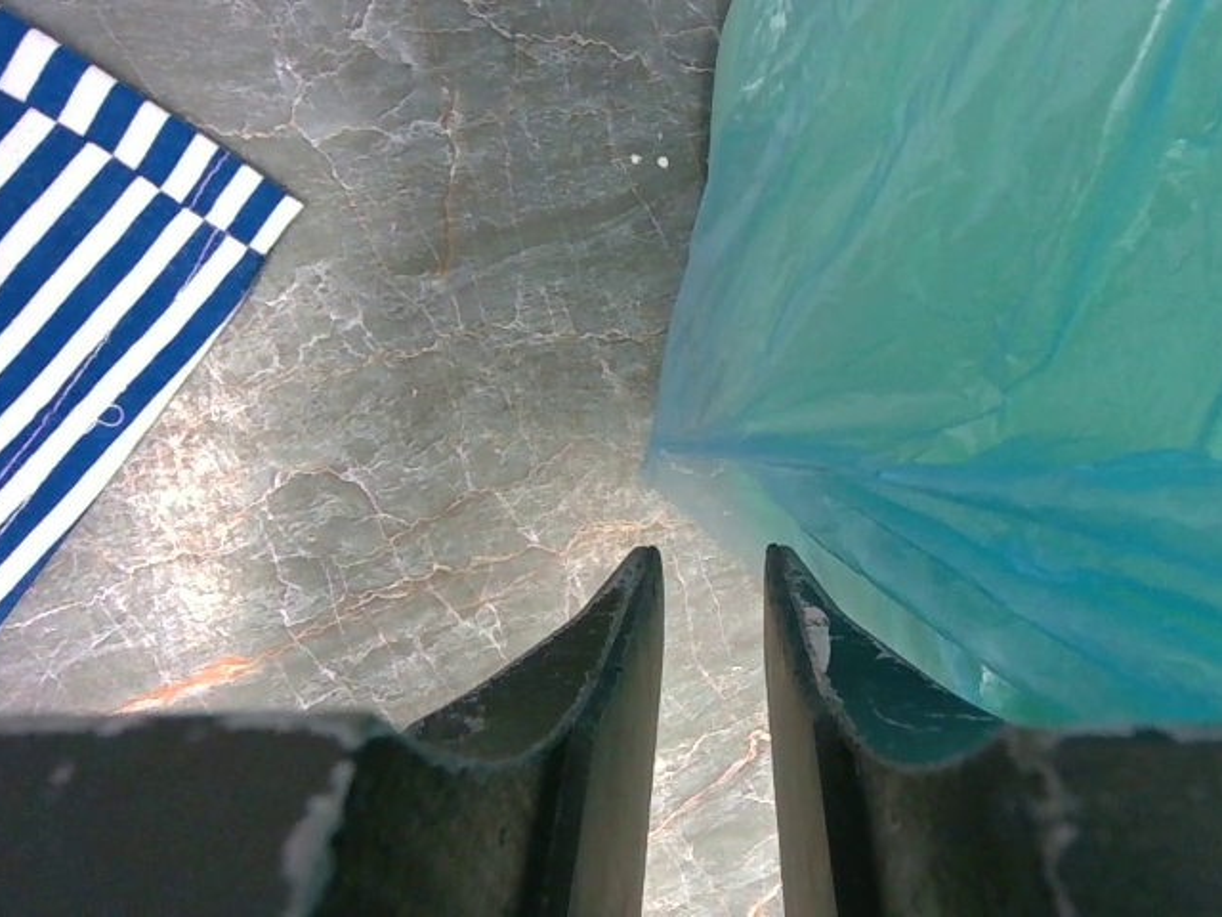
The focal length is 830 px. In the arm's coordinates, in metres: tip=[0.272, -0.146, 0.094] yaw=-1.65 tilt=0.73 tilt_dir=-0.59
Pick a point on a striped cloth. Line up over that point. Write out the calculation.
Striped cloth: pixel (92, 228)
Going straight down, the gripper lands at: (587, 456)
Gap right in the picture ≈ -0.101 m
Gap up in the picture ≈ 0.061 m
Picture right, in the arm's axes = (cos(yaw), sin(yaw)) = (cos(-1.65), sin(-1.65)) = (-0.079, -0.997)
Picture up, in the arm's axes = (-sin(yaw), cos(yaw)) = (0.997, -0.079)
Move = gap right * picture right + gap up * picture up = -0.101 * (-0.079, -0.997) + 0.061 * (0.997, -0.079) = (0.069, 0.096) m
Goal = tip + move = (0.272, -0.146) + (0.069, 0.096) = (0.341, -0.050) m
Length of the move = sqrt(0.069^2 + 0.096^2) = 0.118 m
Lined up to begin with (within 0.02 m)? 0.118 >= 0.02, so no
